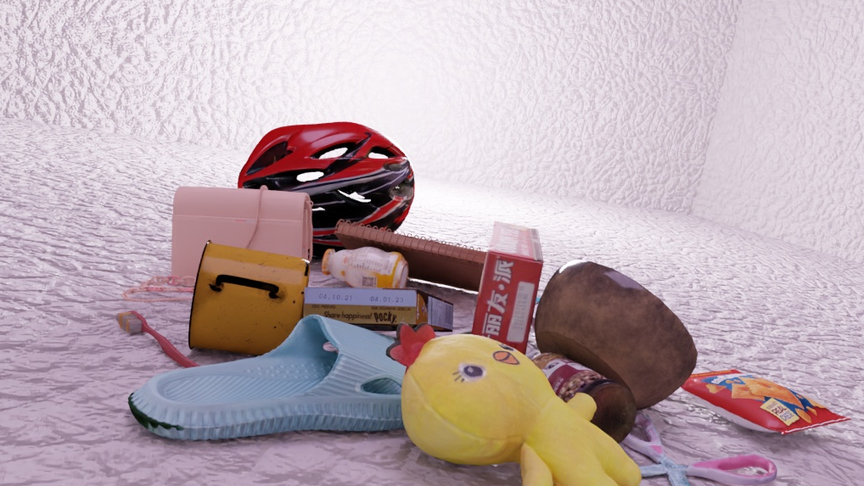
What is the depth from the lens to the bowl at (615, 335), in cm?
74.3
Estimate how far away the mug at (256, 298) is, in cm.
71.1
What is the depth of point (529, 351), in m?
0.846
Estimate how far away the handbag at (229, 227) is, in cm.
86.9
